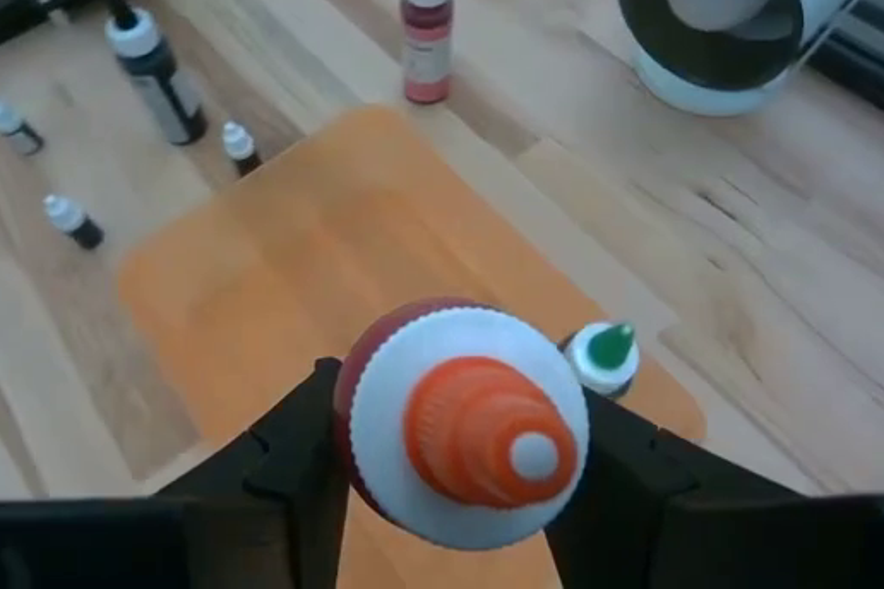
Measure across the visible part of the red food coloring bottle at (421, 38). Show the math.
Actual size ≈ 3.0 cm
Endpoints: (405, 38), (451, 38)
Apparent size = 451 - 405 = 46 px
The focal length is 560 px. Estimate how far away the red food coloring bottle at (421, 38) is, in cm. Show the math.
Depth = focal length × actual size / apparent size = 560 × 3.0 / 46 = 36.5 cm
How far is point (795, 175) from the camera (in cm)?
36.8
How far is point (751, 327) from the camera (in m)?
0.33
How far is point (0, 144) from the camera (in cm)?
43.0
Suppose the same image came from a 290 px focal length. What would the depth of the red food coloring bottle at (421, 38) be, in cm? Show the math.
Depth = focal length × actual size / apparent size = 290 × 3.0 / 46 = 18.9 cm
